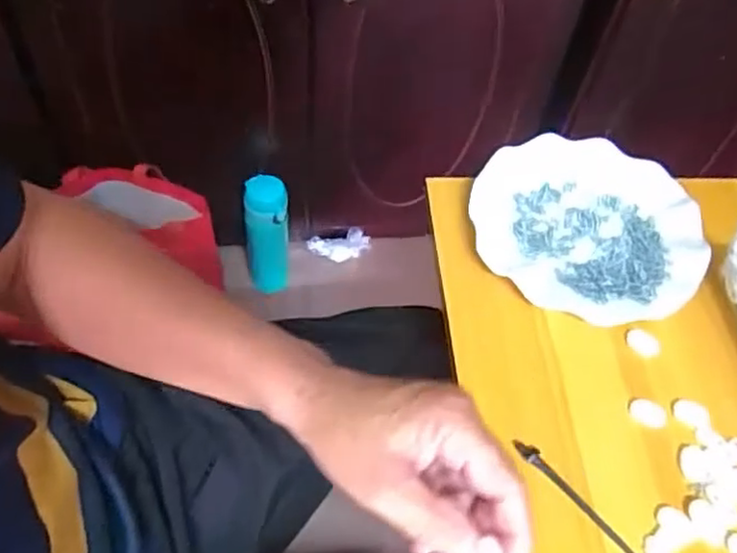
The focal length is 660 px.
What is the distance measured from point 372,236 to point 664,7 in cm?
56.5

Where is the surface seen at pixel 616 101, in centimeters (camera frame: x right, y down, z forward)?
(32.7, -23.3, 88.1)

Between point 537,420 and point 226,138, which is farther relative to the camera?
point 226,138

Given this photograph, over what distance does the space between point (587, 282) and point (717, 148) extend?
20.45 inches

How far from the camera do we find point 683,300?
50.7 centimetres

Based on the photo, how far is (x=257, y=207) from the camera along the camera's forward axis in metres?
0.922

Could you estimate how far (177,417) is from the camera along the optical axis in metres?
0.501

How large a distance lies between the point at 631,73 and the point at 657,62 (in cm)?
3.2

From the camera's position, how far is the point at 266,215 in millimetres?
924

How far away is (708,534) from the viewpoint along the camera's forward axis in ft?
1.413

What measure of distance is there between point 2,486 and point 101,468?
0.368ft

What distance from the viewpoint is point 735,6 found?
0.769 meters

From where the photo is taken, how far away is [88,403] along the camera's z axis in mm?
474

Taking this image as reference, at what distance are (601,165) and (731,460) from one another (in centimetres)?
25.6

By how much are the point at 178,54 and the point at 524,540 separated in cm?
66.6

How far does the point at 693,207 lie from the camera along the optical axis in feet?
1.833

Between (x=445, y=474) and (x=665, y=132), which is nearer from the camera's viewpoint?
(x=445, y=474)

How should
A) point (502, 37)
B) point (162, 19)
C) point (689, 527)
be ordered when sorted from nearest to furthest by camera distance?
1. point (689, 527)
2. point (162, 19)
3. point (502, 37)

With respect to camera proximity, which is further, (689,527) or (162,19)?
(162,19)

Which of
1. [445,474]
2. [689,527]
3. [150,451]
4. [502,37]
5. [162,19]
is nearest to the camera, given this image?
[445,474]

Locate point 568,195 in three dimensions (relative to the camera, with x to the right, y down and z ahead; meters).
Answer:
(0.172, -0.071, 0.579)

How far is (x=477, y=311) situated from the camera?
0.524m

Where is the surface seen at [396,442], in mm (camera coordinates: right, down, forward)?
(13, 82, 333)
